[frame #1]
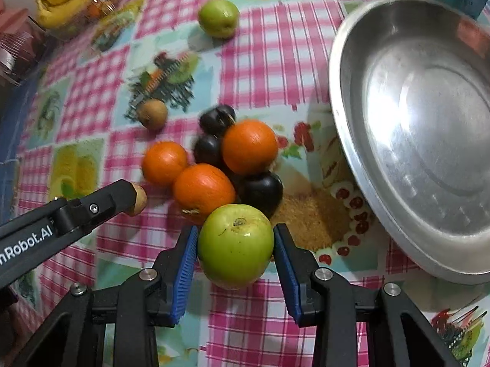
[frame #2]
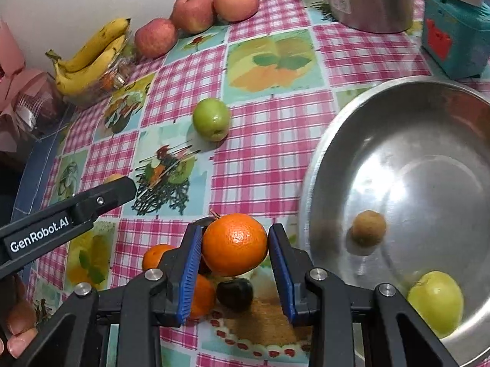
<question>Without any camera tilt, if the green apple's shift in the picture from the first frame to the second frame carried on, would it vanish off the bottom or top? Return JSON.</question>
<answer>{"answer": "top"}</answer>
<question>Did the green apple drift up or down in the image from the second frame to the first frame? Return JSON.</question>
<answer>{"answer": "down"}</answer>
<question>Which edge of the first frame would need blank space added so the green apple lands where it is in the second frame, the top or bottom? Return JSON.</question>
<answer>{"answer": "bottom"}</answer>
